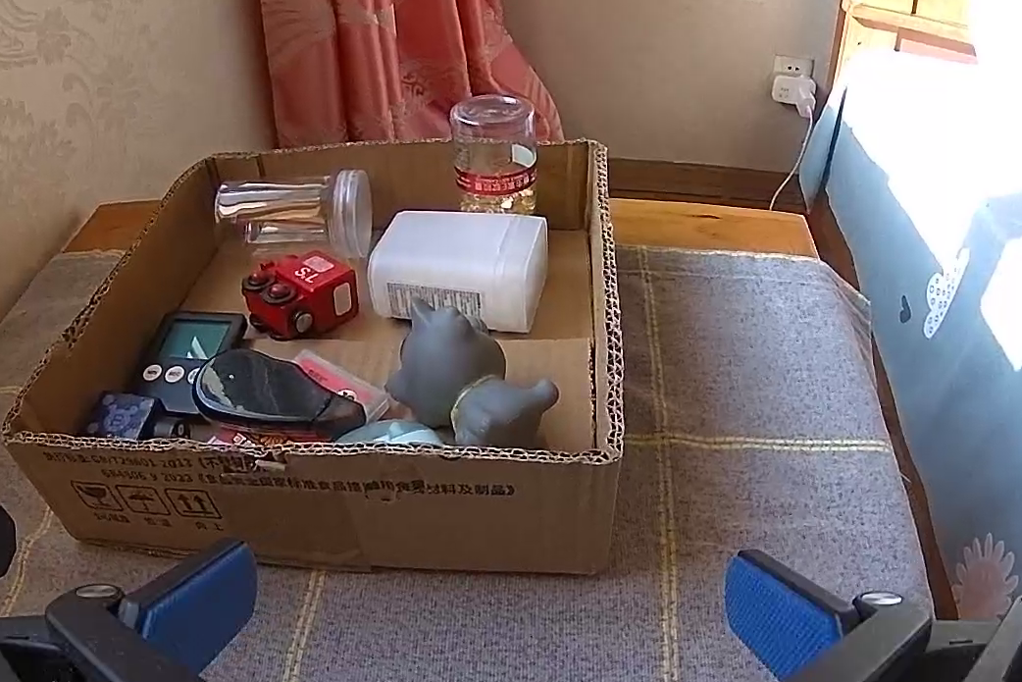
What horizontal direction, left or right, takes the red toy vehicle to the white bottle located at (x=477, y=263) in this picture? right
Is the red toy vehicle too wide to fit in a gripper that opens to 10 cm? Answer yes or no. no
